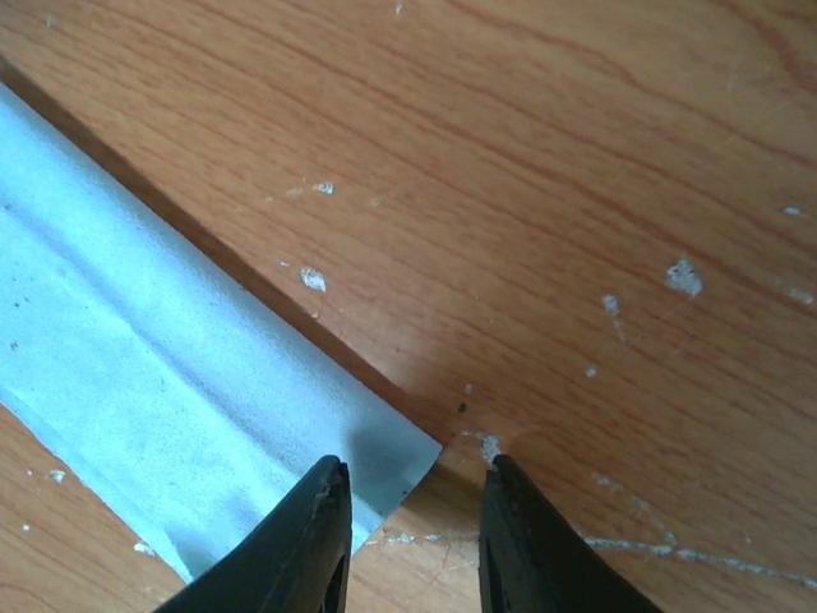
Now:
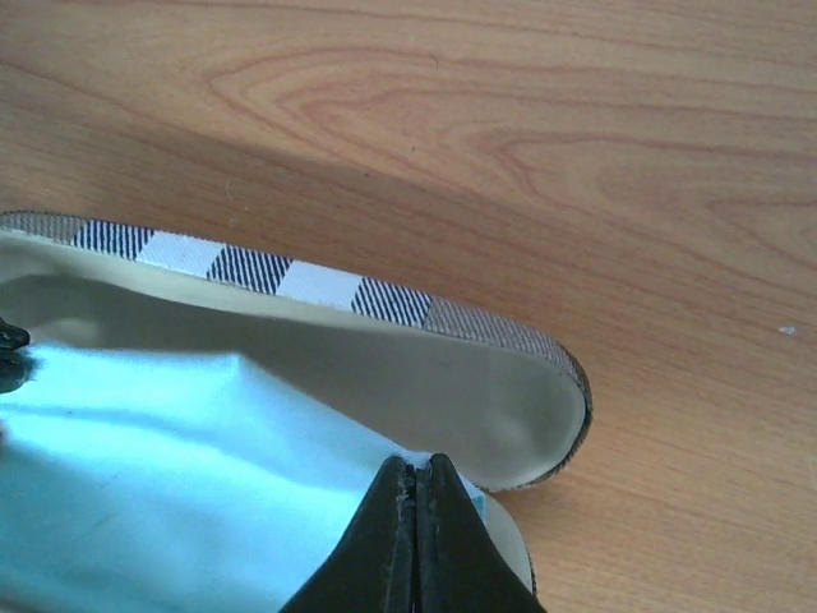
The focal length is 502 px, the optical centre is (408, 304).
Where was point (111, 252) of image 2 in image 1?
out of view
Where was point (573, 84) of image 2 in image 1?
out of view
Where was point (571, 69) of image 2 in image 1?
out of view
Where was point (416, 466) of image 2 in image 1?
on the gripper
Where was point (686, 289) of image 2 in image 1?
out of view
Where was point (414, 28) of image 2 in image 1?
out of view
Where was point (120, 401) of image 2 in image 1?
out of view
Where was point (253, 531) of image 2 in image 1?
out of view
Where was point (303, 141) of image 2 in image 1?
out of view
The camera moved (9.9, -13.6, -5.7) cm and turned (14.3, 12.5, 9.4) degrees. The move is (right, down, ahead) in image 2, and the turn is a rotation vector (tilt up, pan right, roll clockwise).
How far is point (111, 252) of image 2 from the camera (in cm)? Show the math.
In image 1: out of view, so can't triangulate
Depth by eye ≈ 11.0 cm
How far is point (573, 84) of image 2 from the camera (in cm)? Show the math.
In image 1: out of view, so can't triangulate
Depth by eye ≈ 16.0 cm
